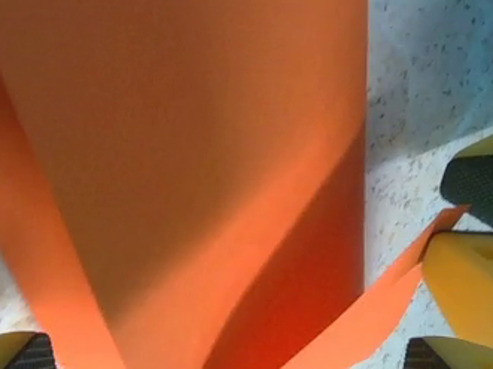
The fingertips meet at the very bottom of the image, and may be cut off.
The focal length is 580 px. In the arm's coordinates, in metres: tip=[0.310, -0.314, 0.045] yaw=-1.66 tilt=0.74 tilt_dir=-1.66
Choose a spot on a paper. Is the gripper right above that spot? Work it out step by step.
Paper: at (163, 60)
Going straight down, the gripper lands at: (126, 273)
Gap right in the image ≈ 0.012 m
Gap up in the image ≈ 0.040 m
Image right, in the arm's axes = (cos(yaw), sin(yaw)) = (cos(-1.66), sin(-1.66)) = (-0.089, -0.996)
Image up, in the arm's axes = (-sin(yaw), cos(yaw)) = (0.996, -0.089)
Move = gap right × image right + gap up × image up = 0.012 × (-0.089, -0.996) + 0.040 × (0.996, -0.089) = (0.039, -0.016) m
Goal = tip + move = (0.310, -0.314) + (0.039, -0.016) = (0.349, -0.330) m
Length of the move = √(0.039² + (-0.016)²) = 0.042 m
Lined up (within 0.02 m)? 0.042 ≥ 0.02, so no
